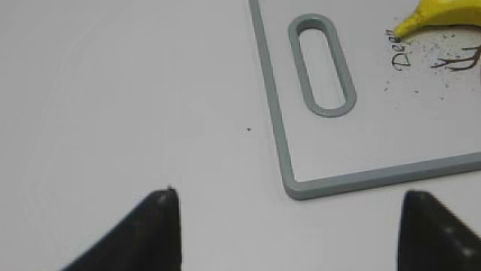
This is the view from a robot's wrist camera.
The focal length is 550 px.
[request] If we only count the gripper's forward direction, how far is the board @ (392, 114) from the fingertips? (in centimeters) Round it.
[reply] 26 cm.
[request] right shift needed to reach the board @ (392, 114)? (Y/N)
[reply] Y.
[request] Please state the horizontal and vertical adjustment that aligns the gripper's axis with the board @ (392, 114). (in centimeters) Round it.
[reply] Right: 8 cm, down: 9 cm.
